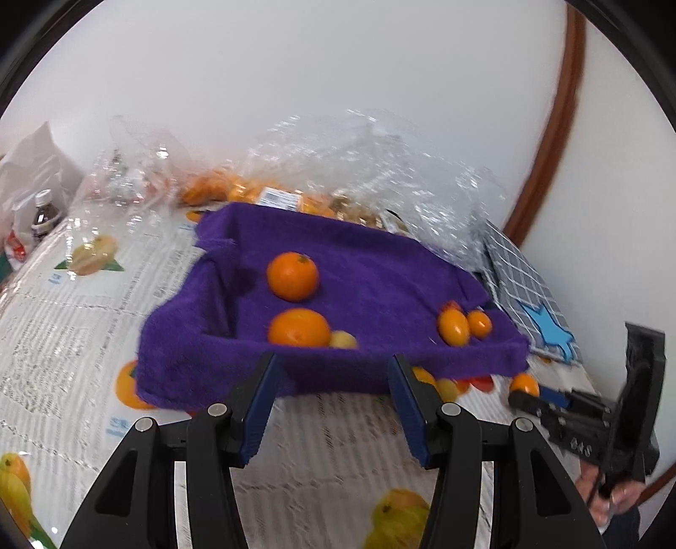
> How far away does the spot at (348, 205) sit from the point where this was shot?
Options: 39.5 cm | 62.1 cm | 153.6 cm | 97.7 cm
39.5 cm
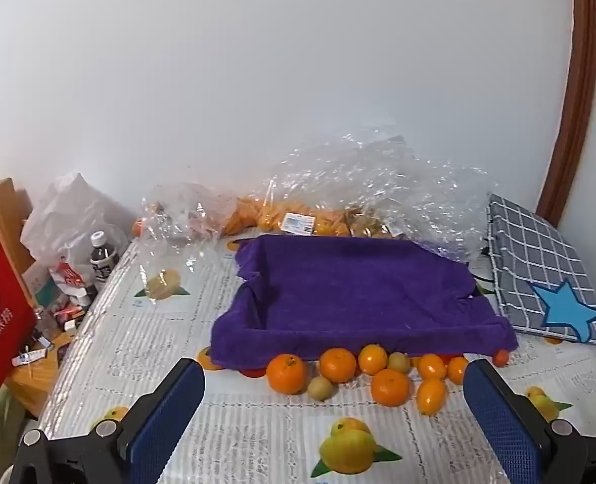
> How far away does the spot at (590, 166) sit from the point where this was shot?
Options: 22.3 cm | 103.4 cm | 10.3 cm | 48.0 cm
48.0 cm
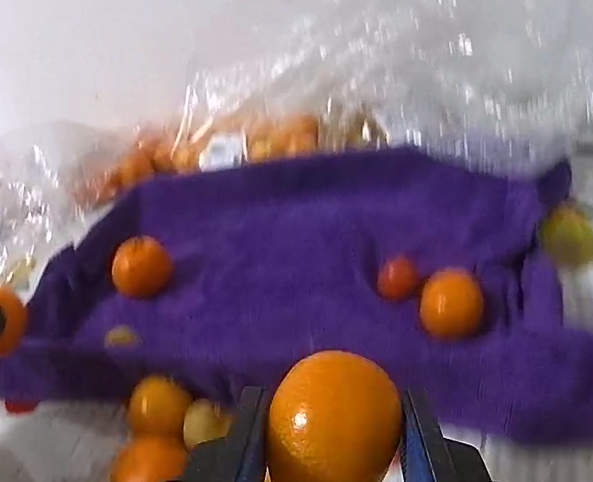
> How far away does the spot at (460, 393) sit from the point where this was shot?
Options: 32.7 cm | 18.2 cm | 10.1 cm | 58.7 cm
18.2 cm
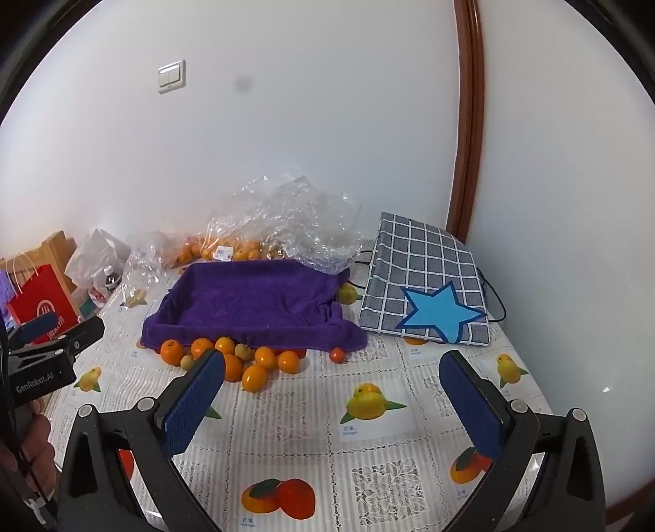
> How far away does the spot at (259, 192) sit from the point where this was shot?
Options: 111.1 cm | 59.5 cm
59.5 cm
